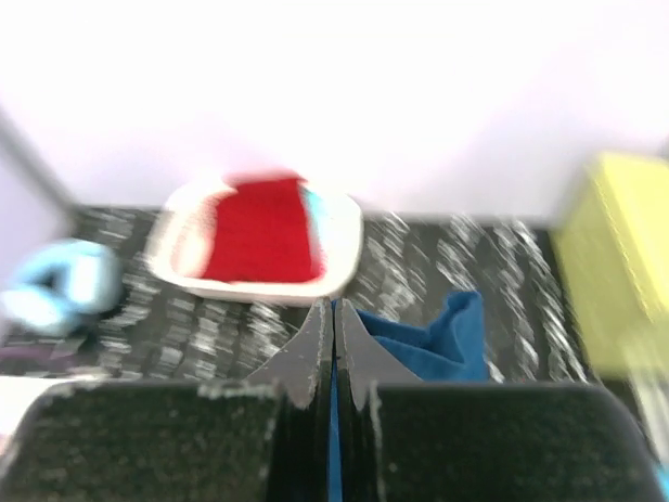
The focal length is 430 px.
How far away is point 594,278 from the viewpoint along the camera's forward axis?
68.7cm

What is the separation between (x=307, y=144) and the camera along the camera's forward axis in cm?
76.1

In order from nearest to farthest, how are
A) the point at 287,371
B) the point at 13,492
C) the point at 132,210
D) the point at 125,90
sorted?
the point at 13,492, the point at 287,371, the point at 125,90, the point at 132,210

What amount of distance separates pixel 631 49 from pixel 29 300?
1009 mm

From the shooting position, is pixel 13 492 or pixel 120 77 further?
pixel 120 77

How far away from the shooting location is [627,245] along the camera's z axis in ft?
1.958

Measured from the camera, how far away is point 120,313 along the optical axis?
808 mm

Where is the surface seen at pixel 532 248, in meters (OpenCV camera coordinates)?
(0.388, -0.004, 0.824)

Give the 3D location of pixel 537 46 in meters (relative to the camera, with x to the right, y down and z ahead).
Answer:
(0.277, -0.280, 0.573)

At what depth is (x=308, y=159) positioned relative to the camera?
78.9cm

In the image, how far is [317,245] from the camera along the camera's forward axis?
803mm

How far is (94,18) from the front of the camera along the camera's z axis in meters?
0.622

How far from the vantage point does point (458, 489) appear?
2.9cm

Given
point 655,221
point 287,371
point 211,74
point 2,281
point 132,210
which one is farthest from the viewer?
point 132,210

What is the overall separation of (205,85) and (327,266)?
0.370 metres

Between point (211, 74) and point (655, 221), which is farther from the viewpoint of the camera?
point (211, 74)

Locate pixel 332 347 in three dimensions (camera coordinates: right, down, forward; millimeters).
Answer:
(0, 22, 99)

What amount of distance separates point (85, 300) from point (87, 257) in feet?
0.314

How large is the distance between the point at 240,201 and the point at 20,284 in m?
0.448

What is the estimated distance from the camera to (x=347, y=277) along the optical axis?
71.6 centimetres

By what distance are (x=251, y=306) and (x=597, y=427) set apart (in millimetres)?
789

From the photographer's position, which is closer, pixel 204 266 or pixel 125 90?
pixel 125 90

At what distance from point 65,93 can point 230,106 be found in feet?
0.969
